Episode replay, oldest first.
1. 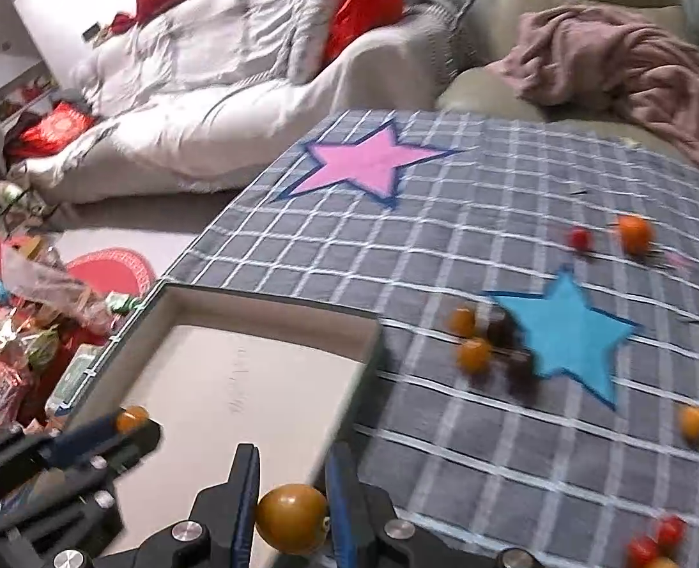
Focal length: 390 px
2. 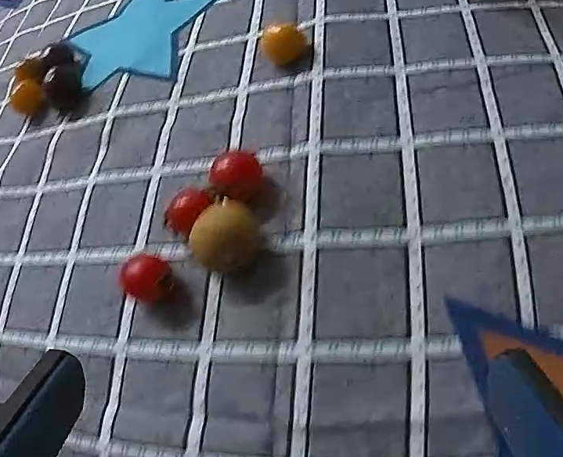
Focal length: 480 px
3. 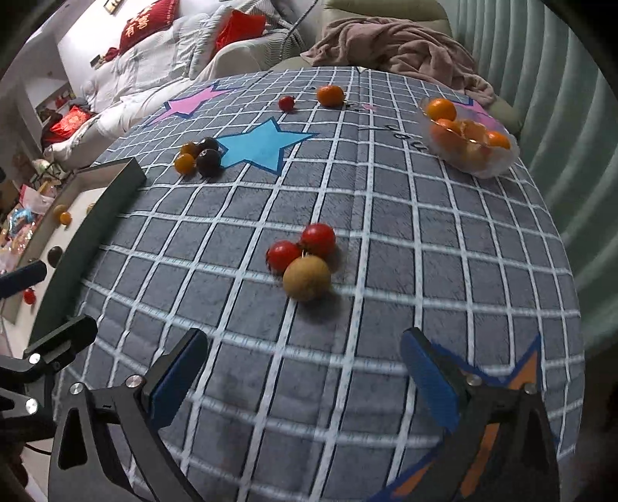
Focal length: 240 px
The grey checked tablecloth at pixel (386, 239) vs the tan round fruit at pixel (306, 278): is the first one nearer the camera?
no

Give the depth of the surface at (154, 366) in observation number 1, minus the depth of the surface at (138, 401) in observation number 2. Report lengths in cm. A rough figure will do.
13cm

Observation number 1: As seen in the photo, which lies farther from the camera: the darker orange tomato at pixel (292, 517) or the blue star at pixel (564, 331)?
the blue star

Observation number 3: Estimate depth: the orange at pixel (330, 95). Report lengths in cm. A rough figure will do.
26cm

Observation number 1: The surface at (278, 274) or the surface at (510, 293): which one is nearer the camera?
the surface at (510, 293)

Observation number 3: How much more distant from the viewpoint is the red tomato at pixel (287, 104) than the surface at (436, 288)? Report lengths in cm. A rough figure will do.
14cm

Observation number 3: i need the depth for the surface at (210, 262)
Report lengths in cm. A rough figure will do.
16cm

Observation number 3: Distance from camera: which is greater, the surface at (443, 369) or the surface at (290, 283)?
the surface at (290, 283)

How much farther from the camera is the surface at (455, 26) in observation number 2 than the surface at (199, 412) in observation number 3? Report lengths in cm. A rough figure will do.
11cm

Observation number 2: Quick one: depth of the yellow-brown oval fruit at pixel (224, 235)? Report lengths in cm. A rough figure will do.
17cm

